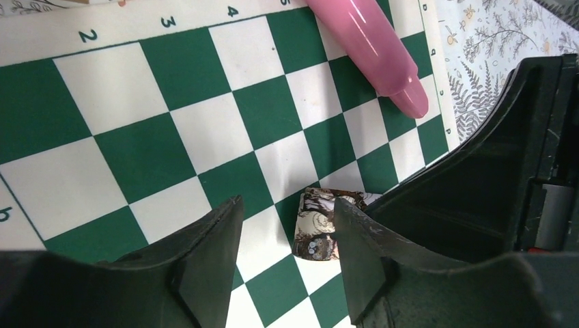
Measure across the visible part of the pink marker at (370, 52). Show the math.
Actual size ≈ 3.0 cm
Opposite edges: (356, 64), (394, 34)
Size in the image = sqrt((394 - 356)^2 + (64 - 34)^2) = 48 px
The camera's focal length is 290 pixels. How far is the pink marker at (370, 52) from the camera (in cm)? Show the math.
Depth = focal length * actual size / size in the image = 290 * 3.0 / 48 = 18.1 cm
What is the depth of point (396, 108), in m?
0.239
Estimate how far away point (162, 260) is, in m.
0.070
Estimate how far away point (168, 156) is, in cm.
15.5
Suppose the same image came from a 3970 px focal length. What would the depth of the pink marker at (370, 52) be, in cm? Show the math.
Depth = focal length * actual size / size in the image = 3970 * 3.0 / 48 = 248.1 cm
